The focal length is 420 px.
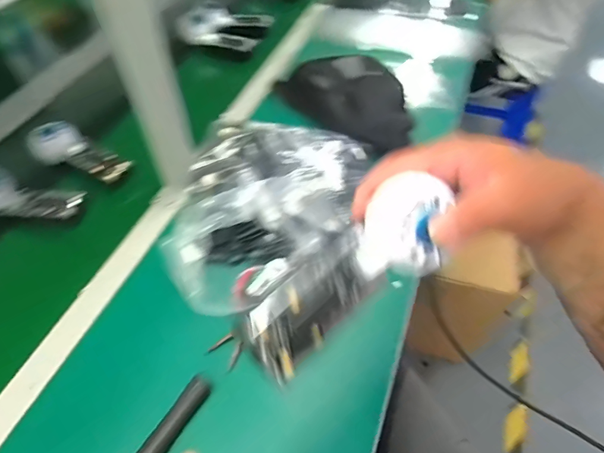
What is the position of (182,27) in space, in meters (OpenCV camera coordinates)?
(-0.258, -0.430, 0.888)

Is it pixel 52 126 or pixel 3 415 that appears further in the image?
pixel 52 126

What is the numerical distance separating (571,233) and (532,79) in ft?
3.850

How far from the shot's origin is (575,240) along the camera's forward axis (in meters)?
0.328

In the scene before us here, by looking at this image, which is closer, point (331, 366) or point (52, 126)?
point (331, 366)

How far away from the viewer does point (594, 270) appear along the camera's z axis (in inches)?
13.09

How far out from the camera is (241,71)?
2.997ft

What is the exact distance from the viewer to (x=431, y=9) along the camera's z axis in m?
1.069

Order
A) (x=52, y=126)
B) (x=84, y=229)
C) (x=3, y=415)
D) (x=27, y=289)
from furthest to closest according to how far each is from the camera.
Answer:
(x=52, y=126) > (x=84, y=229) > (x=27, y=289) > (x=3, y=415)

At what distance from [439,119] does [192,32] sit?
0.550 meters

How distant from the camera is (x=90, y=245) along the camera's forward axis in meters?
0.593

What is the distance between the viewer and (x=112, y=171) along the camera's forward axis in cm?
63.8

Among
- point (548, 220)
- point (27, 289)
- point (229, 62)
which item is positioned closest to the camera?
point (548, 220)

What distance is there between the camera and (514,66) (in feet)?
4.155

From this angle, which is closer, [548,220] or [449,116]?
[548,220]

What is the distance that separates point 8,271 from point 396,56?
2.794 feet

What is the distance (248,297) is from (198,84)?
0.626m

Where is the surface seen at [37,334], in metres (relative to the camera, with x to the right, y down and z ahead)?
(-0.347, 0.141, 0.529)

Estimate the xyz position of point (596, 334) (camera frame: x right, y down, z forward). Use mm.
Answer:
(247, 91, 367)

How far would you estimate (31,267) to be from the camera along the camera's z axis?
0.542 m

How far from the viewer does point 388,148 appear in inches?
26.06

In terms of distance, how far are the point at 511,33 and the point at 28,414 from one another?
1.415 m

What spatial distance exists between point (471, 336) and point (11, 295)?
3.464 feet
